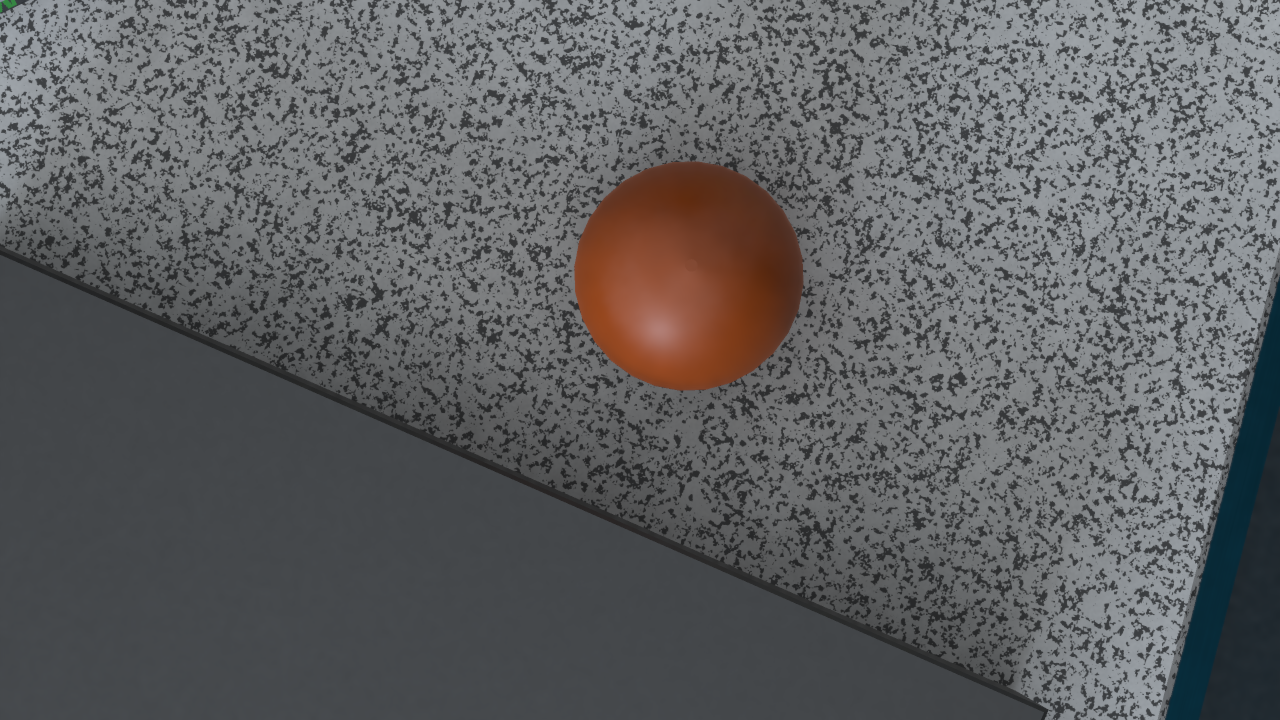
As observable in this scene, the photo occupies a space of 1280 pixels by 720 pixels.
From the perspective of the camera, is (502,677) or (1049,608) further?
(1049,608)

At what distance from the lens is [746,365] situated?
425mm

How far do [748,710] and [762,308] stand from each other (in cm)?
7.7

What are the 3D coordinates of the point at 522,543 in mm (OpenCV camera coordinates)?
(-22, 35, 416)

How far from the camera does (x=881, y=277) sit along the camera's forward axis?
0.46 meters

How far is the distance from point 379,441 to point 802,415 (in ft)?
0.30

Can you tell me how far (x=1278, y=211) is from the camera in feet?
1.50

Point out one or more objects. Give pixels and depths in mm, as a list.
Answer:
- ball [688,275]: 411 mm

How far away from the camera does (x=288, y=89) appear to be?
18.07 inches

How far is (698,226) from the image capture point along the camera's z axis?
41.3 cm

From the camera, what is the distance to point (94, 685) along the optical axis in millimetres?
415

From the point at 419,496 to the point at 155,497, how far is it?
0.05 metres

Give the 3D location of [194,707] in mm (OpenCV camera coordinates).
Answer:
(-85, 66, 415)

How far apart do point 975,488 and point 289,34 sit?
0.17 metres

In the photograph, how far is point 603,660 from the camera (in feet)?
1.36

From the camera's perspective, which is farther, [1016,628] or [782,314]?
[1016,628]

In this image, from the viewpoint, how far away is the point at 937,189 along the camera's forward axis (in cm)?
45.8
